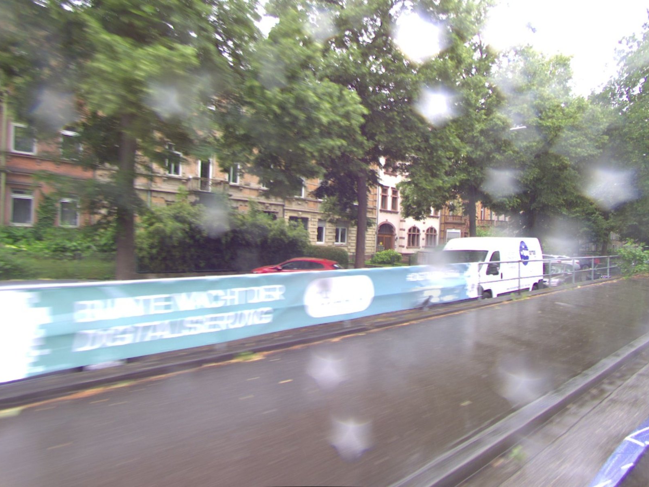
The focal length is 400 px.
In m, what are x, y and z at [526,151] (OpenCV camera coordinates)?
(12.22, -5.36, 24.64)

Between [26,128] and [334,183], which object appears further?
[334,183]

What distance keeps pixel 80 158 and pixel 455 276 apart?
10.4 meters

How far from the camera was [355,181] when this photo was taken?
874 inches

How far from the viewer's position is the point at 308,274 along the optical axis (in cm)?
1682

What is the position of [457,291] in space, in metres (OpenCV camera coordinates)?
(2.56, 0.90, 7.85)

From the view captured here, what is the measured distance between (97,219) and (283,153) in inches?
213

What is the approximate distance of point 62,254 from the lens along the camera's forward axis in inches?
724

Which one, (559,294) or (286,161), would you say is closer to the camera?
(559,294)

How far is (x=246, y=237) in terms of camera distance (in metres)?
21.0

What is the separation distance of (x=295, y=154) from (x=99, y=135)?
17.7 ft

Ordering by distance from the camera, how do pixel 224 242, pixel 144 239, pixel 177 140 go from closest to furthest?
pixel 177 140 → pixel 144 239 → pixel 224 242

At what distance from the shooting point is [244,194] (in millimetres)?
29081

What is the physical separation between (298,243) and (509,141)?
13230mm

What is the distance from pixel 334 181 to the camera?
2148 centimetres

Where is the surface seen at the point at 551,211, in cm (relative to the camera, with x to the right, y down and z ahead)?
(1630, -224, 2936)

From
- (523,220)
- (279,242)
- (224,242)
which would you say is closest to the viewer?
(224,242)

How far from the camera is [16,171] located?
65.3 feet

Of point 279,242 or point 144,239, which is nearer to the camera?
point 144,239

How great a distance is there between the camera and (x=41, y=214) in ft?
68.2

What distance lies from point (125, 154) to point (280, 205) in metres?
20.1

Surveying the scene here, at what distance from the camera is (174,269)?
18.7 meters

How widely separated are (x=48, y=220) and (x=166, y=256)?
26.2 ft
